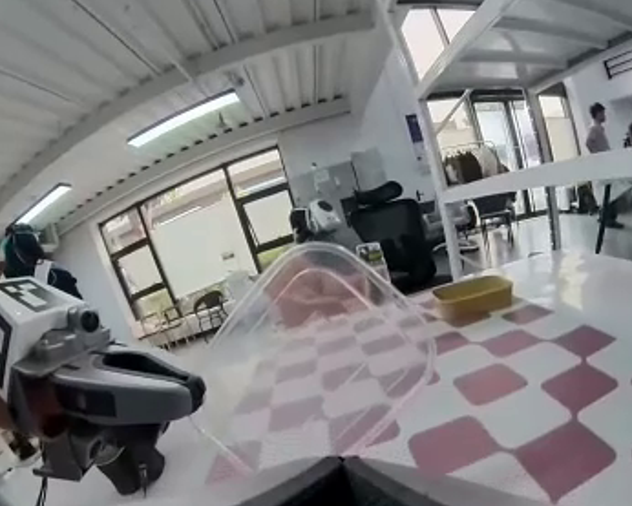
Guess how far point 506,466 is from the lens. In mm, please. -> Close to 160 millimetres.
I'd like to know which is nearer the camera: point 475,340 or point 137,254. -> Point 475,340, it seems.
Determine whether point 262,163 or point 459,384 is closer to the camera. -> The closer one is point 459,384.
How far from the camera would you say point 503,375 is? In mm, please. -> Depth: 287 millimetres.
